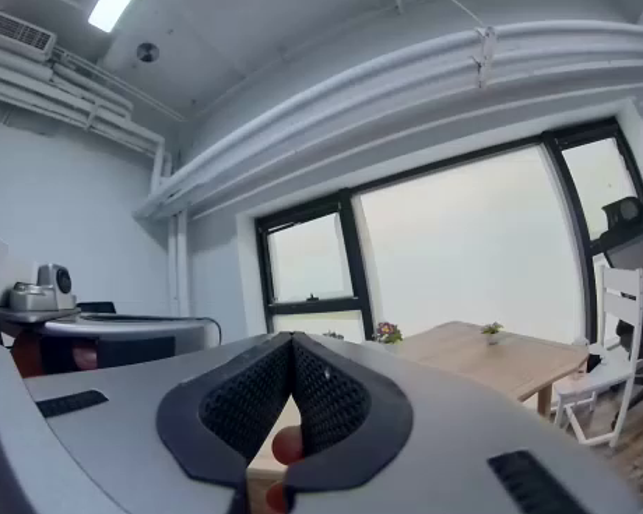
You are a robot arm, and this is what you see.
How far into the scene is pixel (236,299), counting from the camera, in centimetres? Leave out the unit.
176.2
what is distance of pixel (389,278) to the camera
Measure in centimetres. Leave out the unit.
162.4
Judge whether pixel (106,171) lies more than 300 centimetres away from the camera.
no
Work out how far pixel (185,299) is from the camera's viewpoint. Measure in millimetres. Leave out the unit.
1807
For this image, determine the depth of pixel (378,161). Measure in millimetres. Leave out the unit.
1309
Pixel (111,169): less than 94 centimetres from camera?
no
